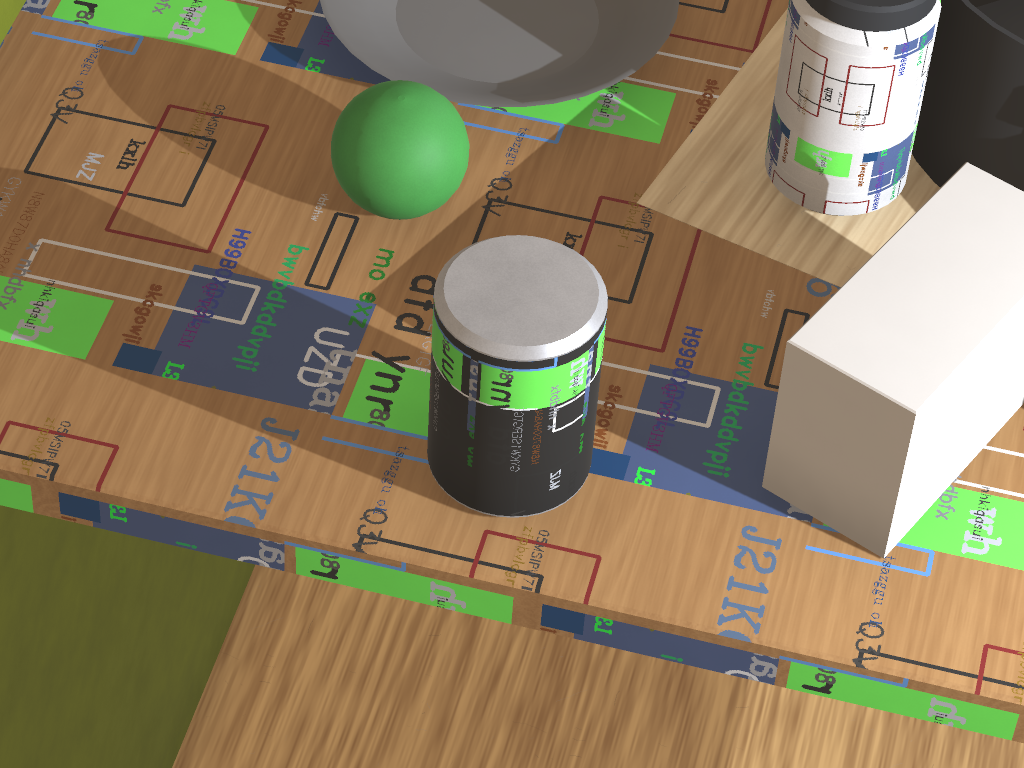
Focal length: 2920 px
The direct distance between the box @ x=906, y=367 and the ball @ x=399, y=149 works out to 28 centimeters.
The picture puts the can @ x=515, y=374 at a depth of 122 centimeters.
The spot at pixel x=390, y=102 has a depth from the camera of 138 centimeters.
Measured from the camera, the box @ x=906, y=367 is 123 centimeters away.
